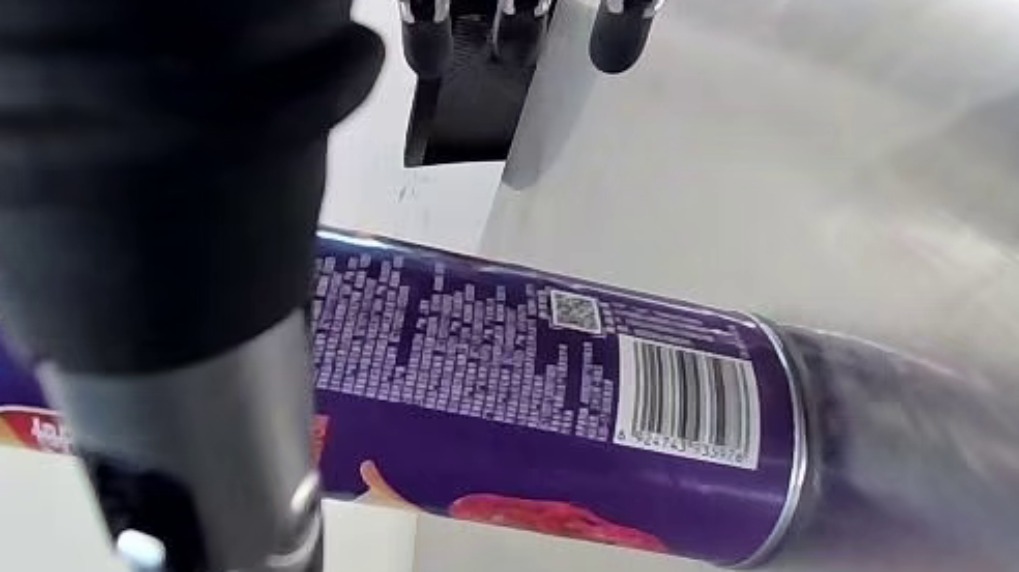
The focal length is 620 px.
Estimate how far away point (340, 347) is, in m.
0.14
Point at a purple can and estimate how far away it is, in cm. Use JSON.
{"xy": [493, 392], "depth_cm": 14.4}
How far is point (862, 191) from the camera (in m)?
0.19
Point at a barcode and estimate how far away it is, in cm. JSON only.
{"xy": [688, 403], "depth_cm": 15.1}
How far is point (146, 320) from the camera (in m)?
0.06
